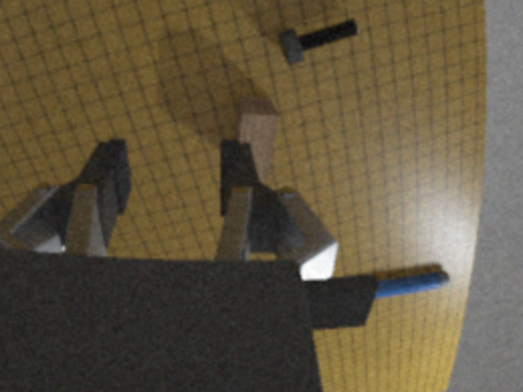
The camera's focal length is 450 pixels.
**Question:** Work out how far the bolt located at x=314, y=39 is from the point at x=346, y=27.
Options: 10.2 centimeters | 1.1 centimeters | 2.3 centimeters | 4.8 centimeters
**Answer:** 2.3 centimeters

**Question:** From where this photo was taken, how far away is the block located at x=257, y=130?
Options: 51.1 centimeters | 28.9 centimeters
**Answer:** 28.9 centimeters

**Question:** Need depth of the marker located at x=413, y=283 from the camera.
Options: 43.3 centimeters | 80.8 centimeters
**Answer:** 43.3 centimeters

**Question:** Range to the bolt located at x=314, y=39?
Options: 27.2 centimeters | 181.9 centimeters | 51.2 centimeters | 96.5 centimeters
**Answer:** 27.2 centimeters

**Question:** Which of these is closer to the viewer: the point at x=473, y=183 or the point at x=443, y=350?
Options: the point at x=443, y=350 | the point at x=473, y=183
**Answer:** the point at x=473, y=183

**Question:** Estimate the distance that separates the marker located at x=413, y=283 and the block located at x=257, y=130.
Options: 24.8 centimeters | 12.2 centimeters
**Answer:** 24.8 centimeters

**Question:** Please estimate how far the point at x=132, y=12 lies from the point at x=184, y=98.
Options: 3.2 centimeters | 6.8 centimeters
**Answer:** 6.8 centimeters

